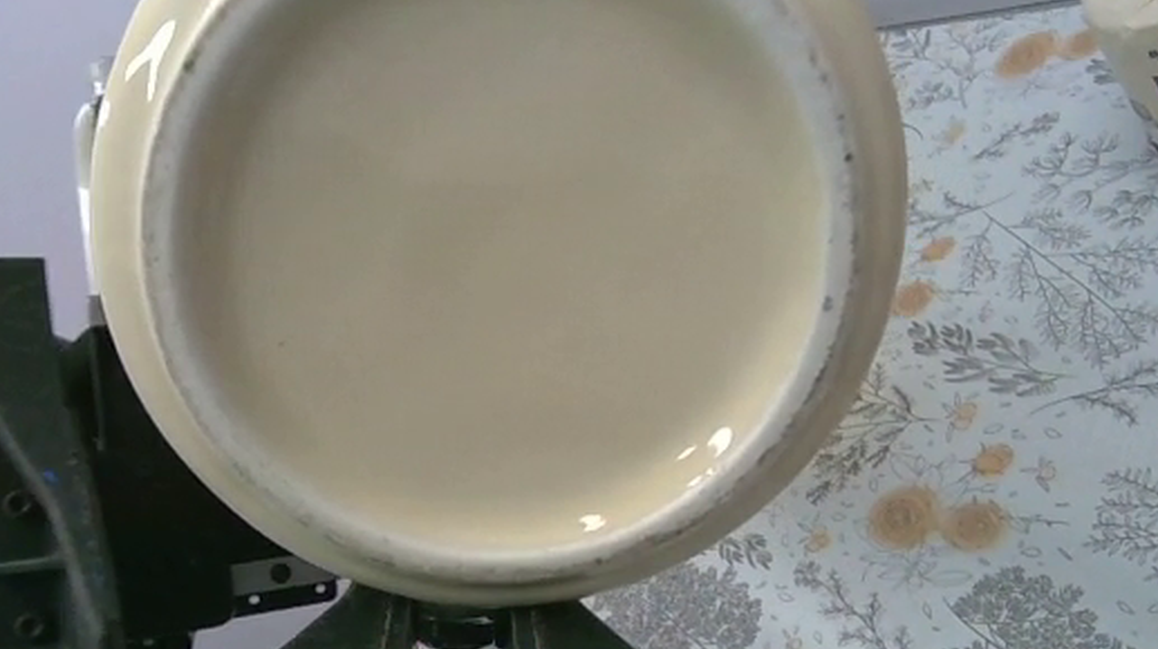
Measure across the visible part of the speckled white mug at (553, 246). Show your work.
Actual span ~ 7.8 cm
Edges: (92, 246), (901, 246)
Apparent span = 901 - 92 = 809 px
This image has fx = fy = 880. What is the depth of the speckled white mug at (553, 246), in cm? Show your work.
Distance from the camera = focal length * actual span / apparent span = 880 * 7.8 / 809 = 8.5 cm
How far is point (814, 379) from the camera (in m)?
0.088
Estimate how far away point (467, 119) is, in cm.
7.8
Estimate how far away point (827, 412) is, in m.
0.092
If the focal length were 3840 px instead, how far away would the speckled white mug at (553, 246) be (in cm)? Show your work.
Distance from the camera = focal length * actual span / apparent span = 3840 * 7.8 / 809 = 37.0 cm
